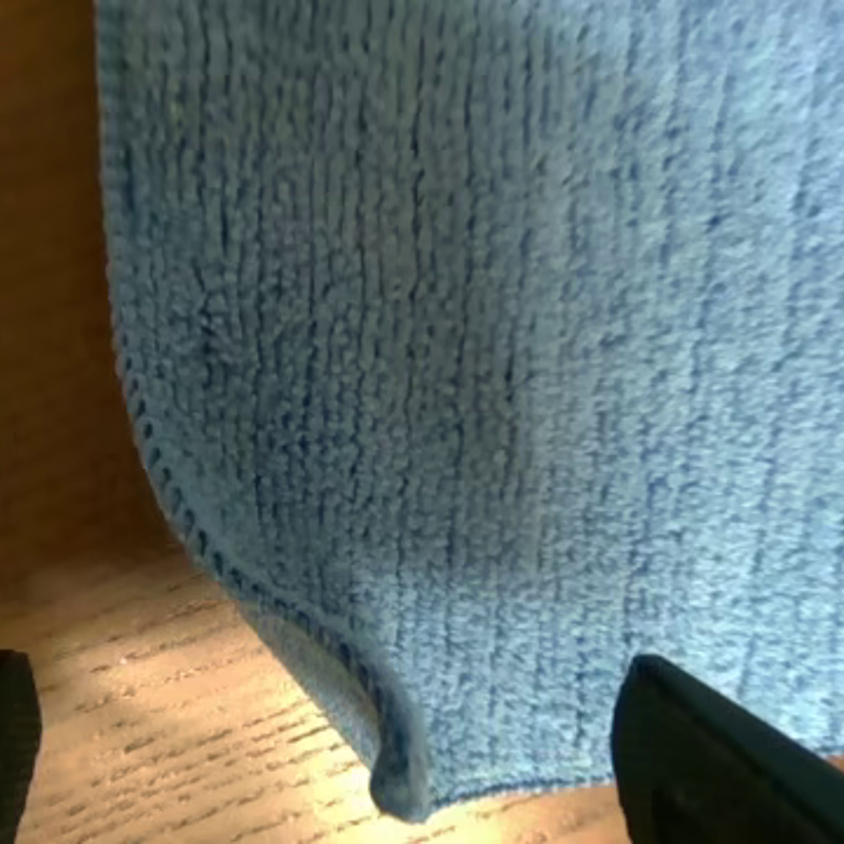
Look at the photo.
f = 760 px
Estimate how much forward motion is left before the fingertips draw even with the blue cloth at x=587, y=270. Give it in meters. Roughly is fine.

Approx. 0.04 m.

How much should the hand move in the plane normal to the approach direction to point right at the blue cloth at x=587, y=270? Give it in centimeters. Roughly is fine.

You'd move 4 cm to the right and 4 cm up.

